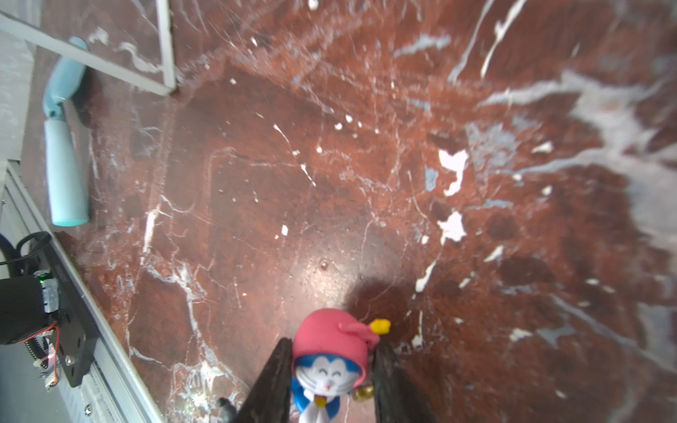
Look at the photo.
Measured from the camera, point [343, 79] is 11.7 cm away.
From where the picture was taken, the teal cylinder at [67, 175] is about 24.4 cm away.
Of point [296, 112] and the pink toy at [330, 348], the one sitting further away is point [296, 112].
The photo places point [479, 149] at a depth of 9.1 cm.
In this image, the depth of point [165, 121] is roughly 18.9 cm.
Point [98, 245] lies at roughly 24.6 cm from the camera.
